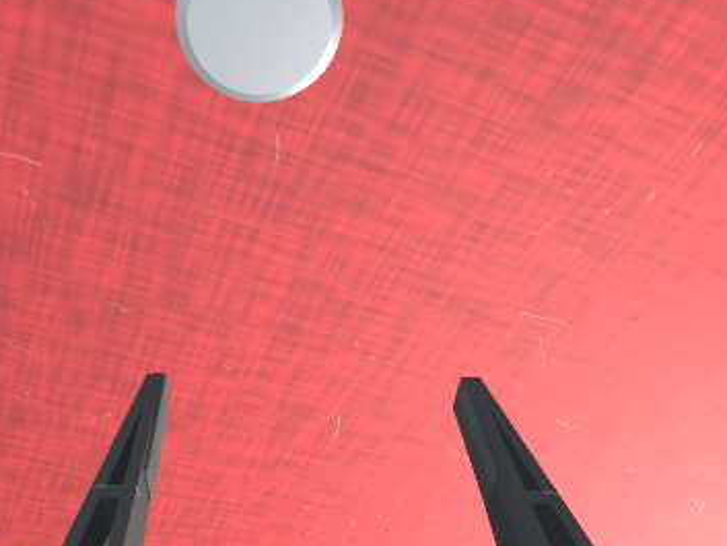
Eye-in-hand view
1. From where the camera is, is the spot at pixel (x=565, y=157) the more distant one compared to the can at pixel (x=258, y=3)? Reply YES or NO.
YES
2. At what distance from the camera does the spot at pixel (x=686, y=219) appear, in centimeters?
42.6 cm
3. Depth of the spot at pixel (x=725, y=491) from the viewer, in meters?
0.637 m
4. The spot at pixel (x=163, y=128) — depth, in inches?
12.8 in
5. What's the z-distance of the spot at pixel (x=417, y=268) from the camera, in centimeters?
41.9 cm
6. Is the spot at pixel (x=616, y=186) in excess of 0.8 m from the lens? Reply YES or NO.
NO
